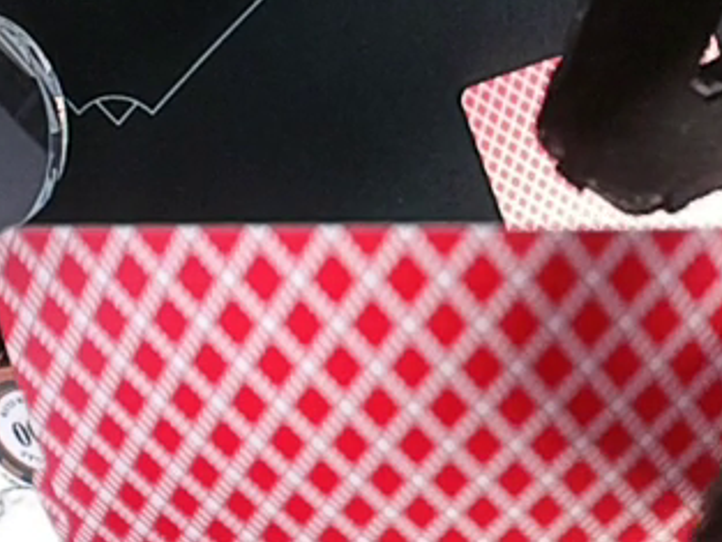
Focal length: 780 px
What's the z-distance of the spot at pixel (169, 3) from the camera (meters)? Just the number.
0.172
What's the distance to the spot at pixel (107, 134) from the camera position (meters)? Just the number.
0.185
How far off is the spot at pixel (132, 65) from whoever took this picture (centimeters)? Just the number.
17.8
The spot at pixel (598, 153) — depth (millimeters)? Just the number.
68
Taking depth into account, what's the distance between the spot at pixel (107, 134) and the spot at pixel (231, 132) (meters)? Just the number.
0.032
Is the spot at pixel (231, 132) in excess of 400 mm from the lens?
No
